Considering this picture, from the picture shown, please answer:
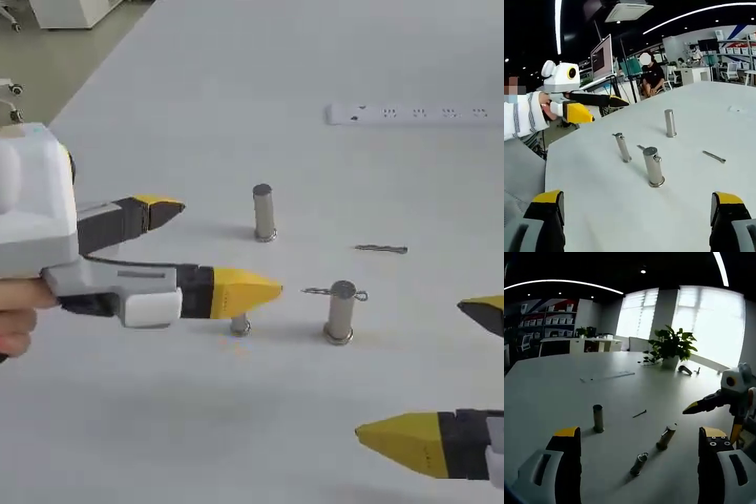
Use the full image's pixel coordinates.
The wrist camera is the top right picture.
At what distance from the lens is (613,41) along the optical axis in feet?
5.575

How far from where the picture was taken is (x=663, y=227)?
0.117 meters

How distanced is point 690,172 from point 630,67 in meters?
1.858

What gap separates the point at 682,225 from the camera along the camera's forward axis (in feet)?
0.365

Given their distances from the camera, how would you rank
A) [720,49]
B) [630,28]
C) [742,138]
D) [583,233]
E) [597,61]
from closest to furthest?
1. [583,233]
2. [742,138]
3. [597,61]
4. [630,28]
5. [720,49]

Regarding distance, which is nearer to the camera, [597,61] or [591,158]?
[591,158]

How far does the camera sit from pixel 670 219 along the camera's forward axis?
0.412 feet

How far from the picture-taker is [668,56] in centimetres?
528.3

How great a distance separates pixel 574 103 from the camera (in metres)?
0.171

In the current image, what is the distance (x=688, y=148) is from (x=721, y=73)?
470.9 cm

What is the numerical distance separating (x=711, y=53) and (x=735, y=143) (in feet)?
15.959

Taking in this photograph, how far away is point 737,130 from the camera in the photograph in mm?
240

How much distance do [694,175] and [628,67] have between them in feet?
6.068

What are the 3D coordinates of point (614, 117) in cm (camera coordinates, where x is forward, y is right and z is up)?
(54.3, -6.4, 3.4)

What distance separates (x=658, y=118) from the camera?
1.380 ft

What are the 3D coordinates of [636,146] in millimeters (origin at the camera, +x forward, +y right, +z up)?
(303, 16, -49)

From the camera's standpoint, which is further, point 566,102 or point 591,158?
point 591,158

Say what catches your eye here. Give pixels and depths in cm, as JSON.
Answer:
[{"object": "loose cotter pin", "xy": [714, 156], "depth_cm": 19.6}, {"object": "monitor", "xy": [601, 57], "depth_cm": 71.9}]
